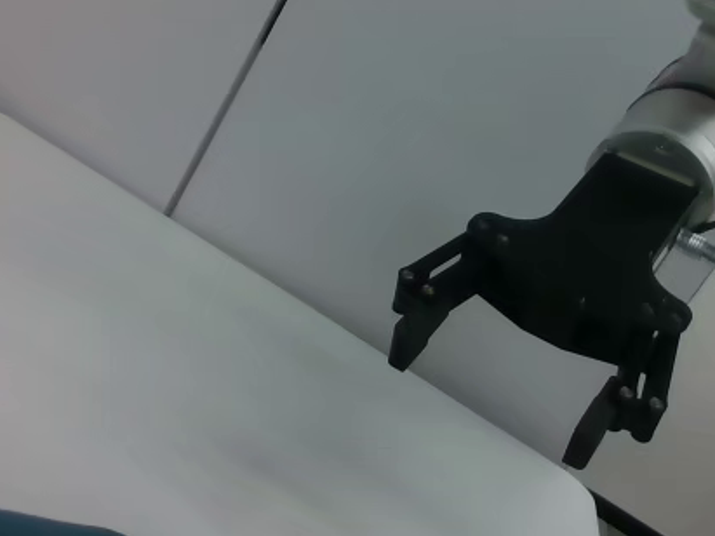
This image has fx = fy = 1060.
Could you check if the surface at (204,174) is closer to the camera than 1000 mm? Yes or no?
Answer:
Yes.
distance camera the surface at (296,270)
Use millimetres. A rough figure will do. Tell me briefly.
Answer:
Depth: 829 mm.
Is the surface at (207,362) at less than 1200 mm from the camera? Yes or no?
Answer:
Yes.
Please report how much more distance separates the camera from the surface at (585,141) than from the surface at (181,521). Use millimetres. A rough figure will do. Tell me briefly.
Answer:
I'd say 288 mm.
Camera distance of the surface at (369,258)? Use millimetres. A rough figure will do. Tell me briefly.
Answer:
It's 815 mm away.
How far apart are the surface at (585,141) and the surface at (204,174) in real space, point to point? Use millimetres. A rough figure will do. Tell me briefly.
Answer:
Best guess: 289 mm.
